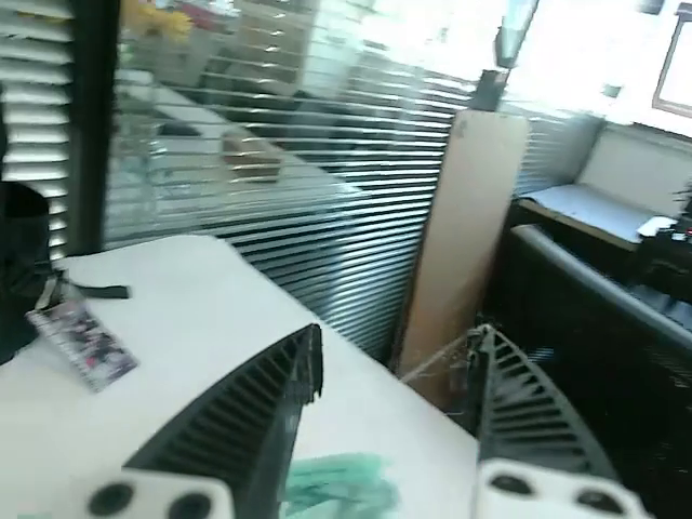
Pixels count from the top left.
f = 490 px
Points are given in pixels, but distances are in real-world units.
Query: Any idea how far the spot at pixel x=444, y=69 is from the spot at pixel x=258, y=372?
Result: 984 millimetres
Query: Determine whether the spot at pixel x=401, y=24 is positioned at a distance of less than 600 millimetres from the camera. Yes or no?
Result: No
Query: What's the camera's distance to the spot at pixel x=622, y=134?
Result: 1558 millimetres
